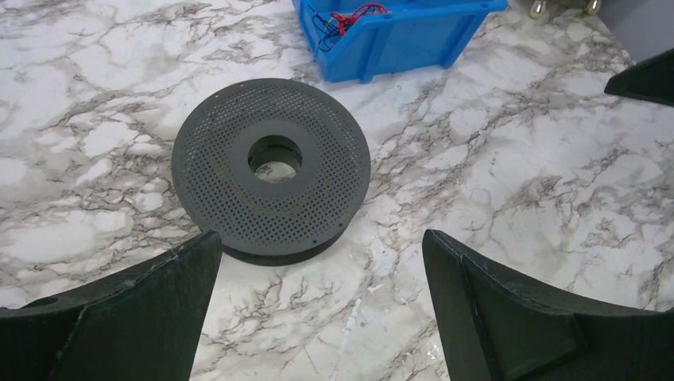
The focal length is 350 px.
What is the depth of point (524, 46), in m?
0.57
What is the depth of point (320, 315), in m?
0.36
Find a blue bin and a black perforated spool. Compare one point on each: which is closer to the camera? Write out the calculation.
Blue bin: at (412, 37), depth: about 44.0 cm
Black perforated spool: at (265, 121), depth: about 36.3 cm
Depths: 36.3 < 44.0
Closer to the camera: black perforated spool
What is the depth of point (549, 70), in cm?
56.3
